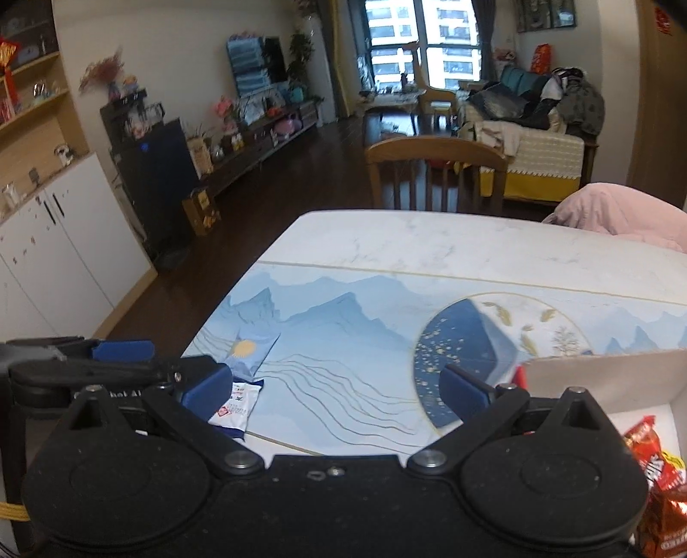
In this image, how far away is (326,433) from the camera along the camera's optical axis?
313mm

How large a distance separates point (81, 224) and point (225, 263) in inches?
37.86

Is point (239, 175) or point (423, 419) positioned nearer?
point (423, 419)

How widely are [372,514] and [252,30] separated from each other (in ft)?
13.827

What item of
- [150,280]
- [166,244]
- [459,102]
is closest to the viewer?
[150,280]

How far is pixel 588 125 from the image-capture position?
1.253m

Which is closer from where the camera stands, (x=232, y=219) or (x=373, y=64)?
(x=232, y=219)

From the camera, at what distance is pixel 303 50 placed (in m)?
3.414

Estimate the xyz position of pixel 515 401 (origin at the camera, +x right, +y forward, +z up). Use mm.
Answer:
(50, 77, -31)

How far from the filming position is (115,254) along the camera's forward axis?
162.4 centimetres

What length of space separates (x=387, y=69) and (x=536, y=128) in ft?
10.857

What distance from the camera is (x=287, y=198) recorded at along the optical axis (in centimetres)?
247.0

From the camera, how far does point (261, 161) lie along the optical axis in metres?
3.215

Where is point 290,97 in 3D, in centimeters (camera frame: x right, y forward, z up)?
(-63.3, 366.9, 259.5)

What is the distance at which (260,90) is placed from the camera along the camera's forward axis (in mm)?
3161

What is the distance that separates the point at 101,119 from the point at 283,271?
2.195m

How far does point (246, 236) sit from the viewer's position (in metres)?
2.118

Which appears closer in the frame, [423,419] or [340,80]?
[423,419]

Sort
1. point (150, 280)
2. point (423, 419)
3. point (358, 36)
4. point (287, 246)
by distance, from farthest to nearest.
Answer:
point (358, 36) → point (150, 280) → point (287, 246) → point (423, 419)

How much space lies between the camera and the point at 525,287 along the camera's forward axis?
0.413m

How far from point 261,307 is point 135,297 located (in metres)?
1.806

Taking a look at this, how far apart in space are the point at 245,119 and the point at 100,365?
3533 mm

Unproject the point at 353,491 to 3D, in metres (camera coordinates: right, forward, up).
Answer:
(0.003, 0.049, -0.035)
